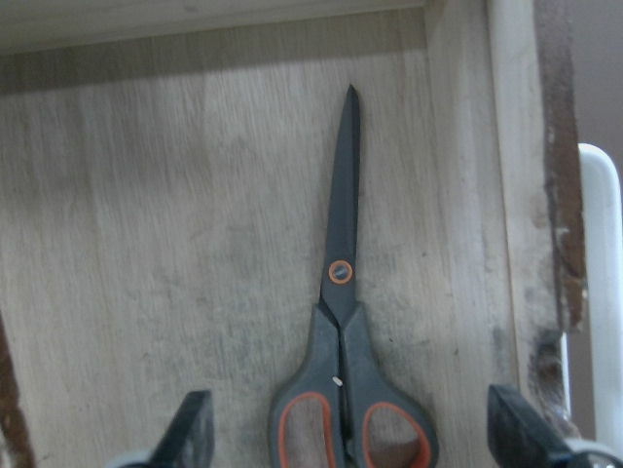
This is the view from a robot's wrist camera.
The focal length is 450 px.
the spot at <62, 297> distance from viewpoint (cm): 19.7
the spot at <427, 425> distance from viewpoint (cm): 20.9
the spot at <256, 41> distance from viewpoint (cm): 18.9
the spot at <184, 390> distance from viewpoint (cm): 20.4
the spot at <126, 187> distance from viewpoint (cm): 19.4
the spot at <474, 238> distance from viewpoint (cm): 17.9
